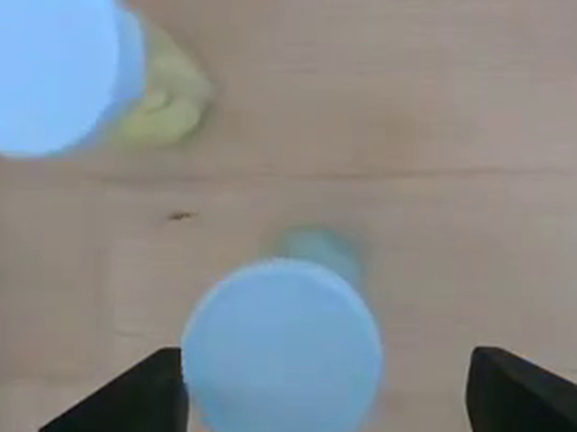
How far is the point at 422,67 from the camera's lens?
0.14m

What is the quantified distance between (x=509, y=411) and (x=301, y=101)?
3.31 inches

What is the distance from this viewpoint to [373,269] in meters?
0.15

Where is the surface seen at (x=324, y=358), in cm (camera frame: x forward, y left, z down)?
(8.7, -0.5, 1.8)

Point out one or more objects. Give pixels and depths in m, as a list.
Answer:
- tiny medicine bottle [282, 356]: 0.088 m

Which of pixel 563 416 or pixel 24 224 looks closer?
pixel 563 416

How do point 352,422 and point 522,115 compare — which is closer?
point 352,422

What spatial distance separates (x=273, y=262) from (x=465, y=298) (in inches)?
2.81

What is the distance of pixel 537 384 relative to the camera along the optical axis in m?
0.09

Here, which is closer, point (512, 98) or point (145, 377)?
point (145, 377)

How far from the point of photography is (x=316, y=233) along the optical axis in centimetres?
14.9

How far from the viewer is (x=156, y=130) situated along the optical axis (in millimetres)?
137

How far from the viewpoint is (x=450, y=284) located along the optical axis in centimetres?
14.8

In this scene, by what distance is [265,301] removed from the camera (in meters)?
0.09

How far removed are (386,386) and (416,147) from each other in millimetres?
52

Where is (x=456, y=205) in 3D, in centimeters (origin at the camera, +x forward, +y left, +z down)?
(14.6, -3.5, -0.2)

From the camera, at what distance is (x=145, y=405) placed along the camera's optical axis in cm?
8.0

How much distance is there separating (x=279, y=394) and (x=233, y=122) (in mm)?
77
